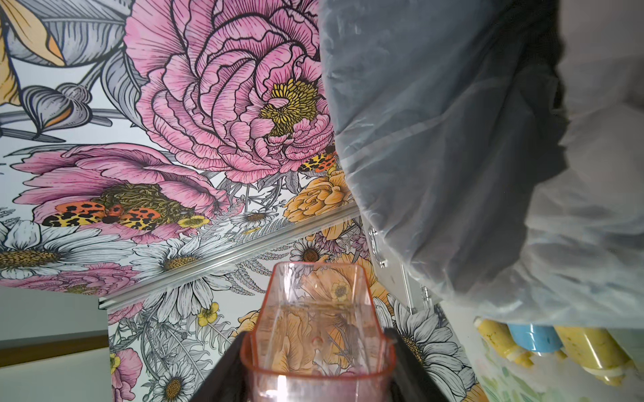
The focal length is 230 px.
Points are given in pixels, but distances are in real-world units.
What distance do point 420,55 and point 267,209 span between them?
465mm

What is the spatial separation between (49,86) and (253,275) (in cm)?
60.0

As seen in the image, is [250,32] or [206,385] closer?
[206,385]

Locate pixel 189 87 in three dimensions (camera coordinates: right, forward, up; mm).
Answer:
(-146, 259, 132)

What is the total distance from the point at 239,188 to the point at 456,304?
1.390 ft

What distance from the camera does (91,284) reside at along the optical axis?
1.954 ft

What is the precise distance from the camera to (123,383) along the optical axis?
2.038 feet

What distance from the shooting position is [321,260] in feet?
2.46

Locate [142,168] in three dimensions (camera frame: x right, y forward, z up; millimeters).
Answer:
(-259, 336, 59)

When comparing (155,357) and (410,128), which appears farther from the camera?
(155,357)

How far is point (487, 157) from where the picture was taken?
20.4 cm

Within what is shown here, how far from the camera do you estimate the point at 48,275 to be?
49.2 cm

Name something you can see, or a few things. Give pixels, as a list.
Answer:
- tray (313,312)

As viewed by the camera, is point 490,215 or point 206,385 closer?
point 206,385

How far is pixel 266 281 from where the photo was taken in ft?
2.37

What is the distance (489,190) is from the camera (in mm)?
180

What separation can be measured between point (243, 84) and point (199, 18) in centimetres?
7.5

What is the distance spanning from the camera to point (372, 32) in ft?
0.67
